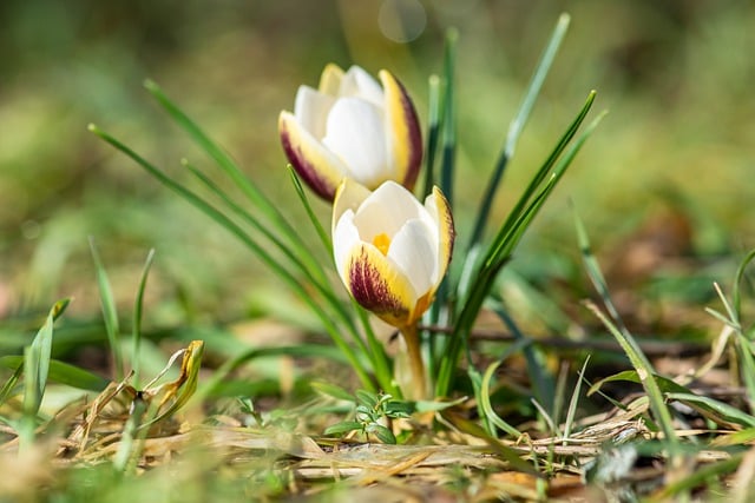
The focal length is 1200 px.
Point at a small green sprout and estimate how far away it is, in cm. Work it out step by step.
Pixel: (373, 416)
Endpoints: (325, 431), (412, 405)
Apparent size = sqrt((412 - 325)^2 + (431 - 405)^2) = 91 px
Physical size: about 2.2 cm
Depth = focal length * physical size / apparent size = 1200 * 2.2 / 91 = 29.0 cm
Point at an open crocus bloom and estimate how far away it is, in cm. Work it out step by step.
Pixel: (392, 247)
Endpoints: (374, 191), (413, 323)
Apparent size = sqrt((413 - 374)^2 + (323 - 191)^2) = 138 px
Physical size: about 3.2 cm
Depth = focal length * physical size / apparent size = 1200 * 3.2 / 138 = 27.8 cm
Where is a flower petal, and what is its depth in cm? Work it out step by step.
Pixel: (401, 131)
Endpoints: (389, 72), (411, 187)
Apparent size = sqrt((411 - 389)^2 + (187 - 72)^2) = 117 px
Physical size: about 2.9 cm
Depth = focal length * physical size / apparent size = 1200 * 2.9 / 117 = 29.7 cm
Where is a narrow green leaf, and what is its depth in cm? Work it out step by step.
Pixel: (511, 242)
Endpoints: (435, 390), (593, 91)
Apparent size = sqrt((593 - 435)^2 + (390 - 91)^2) = 338 px
Physical size: about 8.4 cm
Depth = focal length * physical size / apparent size = 1200 * 8.4 / 338 = 29.8 cm
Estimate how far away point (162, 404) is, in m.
0.295
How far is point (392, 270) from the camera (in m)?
0.274
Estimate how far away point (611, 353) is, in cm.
34.4
